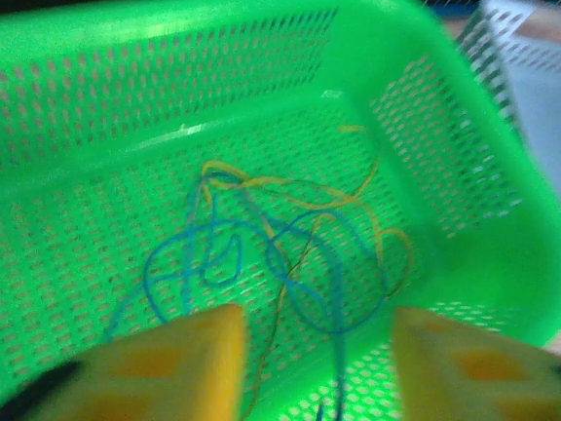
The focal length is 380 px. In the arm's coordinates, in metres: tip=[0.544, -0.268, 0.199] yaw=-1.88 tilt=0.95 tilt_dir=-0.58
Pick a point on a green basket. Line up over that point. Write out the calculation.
Green basket: pixel (506, 246)
Spot straight below the gripper: (224, 346)
Gap right in the image ≈ 0.180 m
Gap up in the image ≈ 0.066 m
Image right, in the arm's axes = (cos(yaw), sin(yaw)) = (cos(-1.88), sin(-1.88)) = (-0.304, -0.953)
Image up, in the arm's axes = (-sin(yaw), cos(yaw)) = (0.953, -0.304)
Move = gap right × image right + gap up × image up = 0.180 × (-0.304, -0.953) + 0.066 × (0.953, -0.304) = (0.008, -0.192) m
New position = tip + move = (0.544, -0.268) + (0.008, -0.192) = (0.552, -0.460) m
Distance to move = √(0.008² + (-0.192)²) = 0.192 m
Already lined up (within 0.02 m)? 0.192 ≥ 0.02, so no
